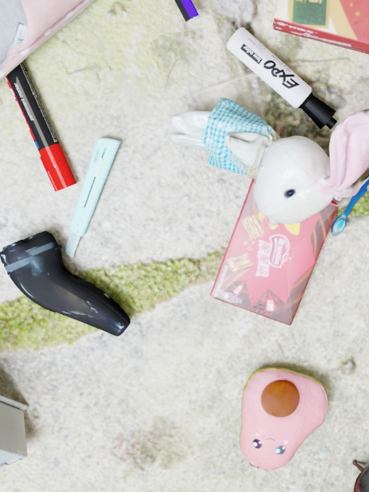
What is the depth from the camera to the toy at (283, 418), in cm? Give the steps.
Opposite edges: (277, 367), (277, 469)
True span across the line of sight ≈ 10.6 cm
Span in pixels = 469 − 367 = 102 px
Focal length ≈ 630 px
Distance from the camera = focal length × true span ÷ span in pixels = 630 × 10.6 ÷ 102 = 65.5 cm
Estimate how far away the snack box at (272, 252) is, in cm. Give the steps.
Opposite edges: (333, 203), (287, 325)
True span across the line of sight ≈ 13.1 cm
Span in pixels = √((333 − 287)² + (325 − 203)²) = 130 px
Distance from the camera = focal length × true span ÷ span in pixels = 630 × 13.1 ÷ 130 = 63.5 cm
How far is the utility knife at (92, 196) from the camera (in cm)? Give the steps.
Opposite edges: (111, 137), (66, 253)
True span across the line of sight ≈ 12.3 cm
Span in pixels = √((111 − 66)² + (253 − 137)²) = 124 px
Distance from the camera = focal length × true span ÷ span in pixels = 630 × 12.3 ÷ 124 = 62.5 cm
